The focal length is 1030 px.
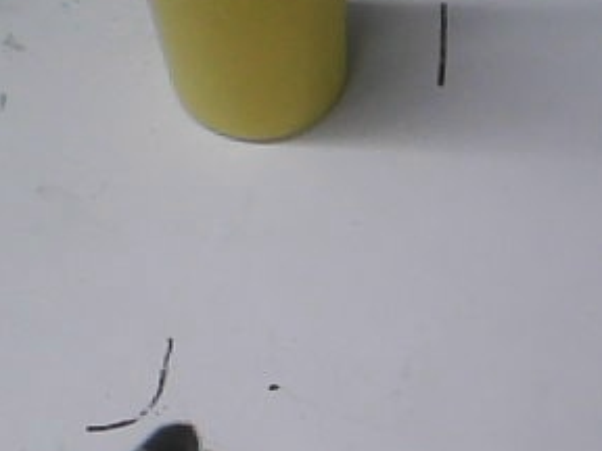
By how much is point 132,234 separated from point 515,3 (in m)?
0.17

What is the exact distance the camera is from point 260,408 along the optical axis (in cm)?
32.2

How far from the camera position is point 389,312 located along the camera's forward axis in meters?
0.33

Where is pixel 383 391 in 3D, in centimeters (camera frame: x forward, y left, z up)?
(32.2, -2.6, -5.2)

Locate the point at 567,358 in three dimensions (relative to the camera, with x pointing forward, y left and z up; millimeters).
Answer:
(323, -85, -43)

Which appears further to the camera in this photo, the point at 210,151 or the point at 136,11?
the point at 136,11

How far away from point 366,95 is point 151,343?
11.7 cm

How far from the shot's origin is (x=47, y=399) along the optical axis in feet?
1.07

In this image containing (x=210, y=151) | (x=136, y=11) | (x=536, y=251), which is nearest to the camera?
(x=536, y=251)

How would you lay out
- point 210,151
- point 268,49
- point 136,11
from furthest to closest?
point 136,11, point 210,151, point 268,49

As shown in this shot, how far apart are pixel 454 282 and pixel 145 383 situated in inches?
4.05

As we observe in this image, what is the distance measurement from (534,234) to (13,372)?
0.17 metres

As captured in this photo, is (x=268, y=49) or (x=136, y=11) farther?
(x=136, y=11)

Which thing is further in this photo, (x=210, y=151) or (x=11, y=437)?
(x=210, y=151)

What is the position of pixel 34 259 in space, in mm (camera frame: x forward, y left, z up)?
(349, 86, -11)

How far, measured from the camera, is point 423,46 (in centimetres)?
38.1

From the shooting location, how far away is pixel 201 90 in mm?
346

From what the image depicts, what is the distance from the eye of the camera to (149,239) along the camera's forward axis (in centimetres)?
35.0

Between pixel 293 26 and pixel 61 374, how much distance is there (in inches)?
5.07

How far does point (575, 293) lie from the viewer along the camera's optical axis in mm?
333

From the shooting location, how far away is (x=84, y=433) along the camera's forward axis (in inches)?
12.67

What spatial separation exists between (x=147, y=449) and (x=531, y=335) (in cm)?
23.9

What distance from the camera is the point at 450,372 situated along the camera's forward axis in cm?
32.3
